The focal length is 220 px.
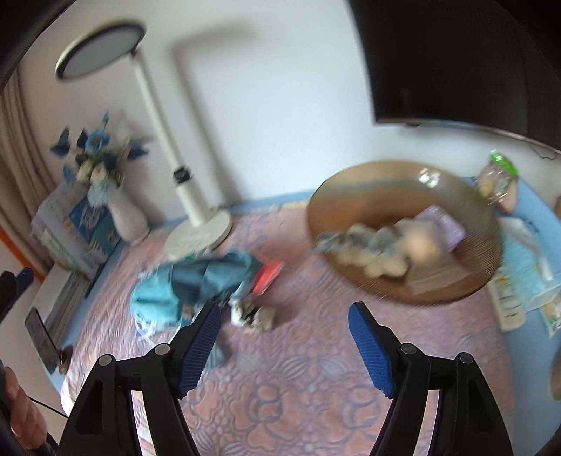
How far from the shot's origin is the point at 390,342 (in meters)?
0.07

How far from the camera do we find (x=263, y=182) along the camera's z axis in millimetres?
461

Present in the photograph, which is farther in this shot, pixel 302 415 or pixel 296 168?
pixel 296 168

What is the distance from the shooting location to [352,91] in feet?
0.98

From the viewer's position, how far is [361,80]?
281 mm

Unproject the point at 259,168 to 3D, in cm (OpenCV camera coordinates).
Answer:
(-4.8, -16.9, 43.7)

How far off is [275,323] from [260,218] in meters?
0.23

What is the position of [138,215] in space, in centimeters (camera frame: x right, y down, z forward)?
(-40.1, -9.1, 50.4)

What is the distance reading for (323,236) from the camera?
0.24 meters

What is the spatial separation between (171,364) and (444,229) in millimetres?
312

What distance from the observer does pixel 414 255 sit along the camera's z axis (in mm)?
234

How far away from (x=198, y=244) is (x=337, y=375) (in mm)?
321

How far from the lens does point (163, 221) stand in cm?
56.7

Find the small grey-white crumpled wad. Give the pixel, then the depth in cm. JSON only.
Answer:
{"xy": [251, 316], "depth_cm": 24.5}

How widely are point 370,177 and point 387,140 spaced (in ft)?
0.40

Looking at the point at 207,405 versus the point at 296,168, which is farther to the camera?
the point at 296,168

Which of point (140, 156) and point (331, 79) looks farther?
point (140, 156)

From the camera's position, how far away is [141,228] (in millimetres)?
515

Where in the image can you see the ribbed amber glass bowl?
(484,253)
